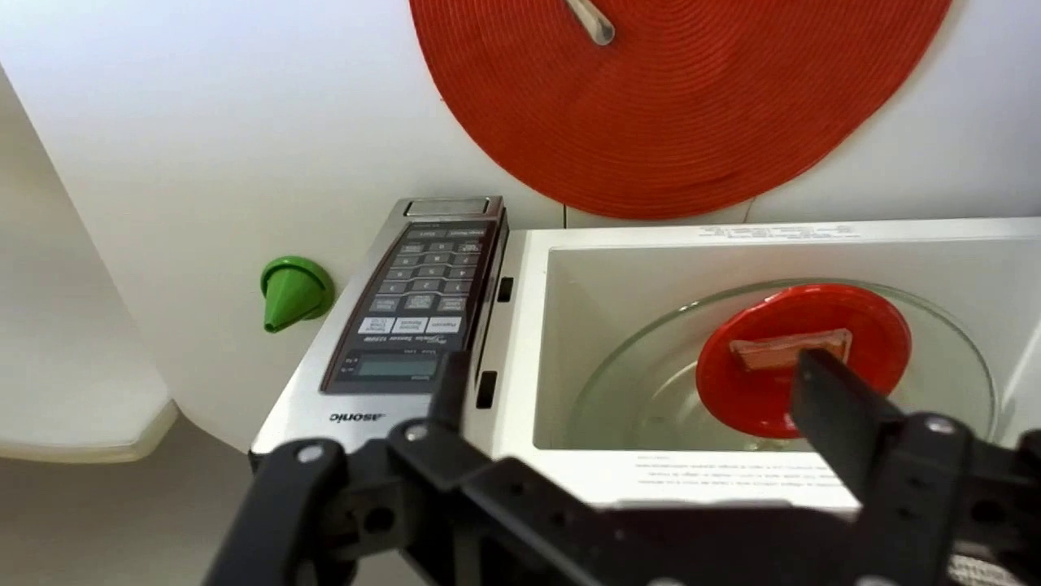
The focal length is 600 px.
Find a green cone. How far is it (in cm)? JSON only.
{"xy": [294, 296], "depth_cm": 54.6}
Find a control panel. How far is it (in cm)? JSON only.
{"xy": [422, 283], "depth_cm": 38.0}
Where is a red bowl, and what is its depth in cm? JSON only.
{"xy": [731, 400], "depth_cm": 47.4}
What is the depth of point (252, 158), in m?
0.510
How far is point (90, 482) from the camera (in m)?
0.841
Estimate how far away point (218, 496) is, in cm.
82.3
